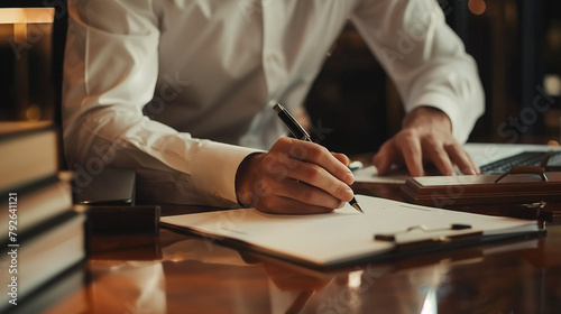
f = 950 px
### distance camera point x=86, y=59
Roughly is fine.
109 cm.

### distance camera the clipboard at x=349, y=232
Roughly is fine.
76 cm.

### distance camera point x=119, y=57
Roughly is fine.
110 cm.

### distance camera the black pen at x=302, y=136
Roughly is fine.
91 cm.

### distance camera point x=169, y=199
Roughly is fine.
97 cm.

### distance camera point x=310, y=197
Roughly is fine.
83 cm.

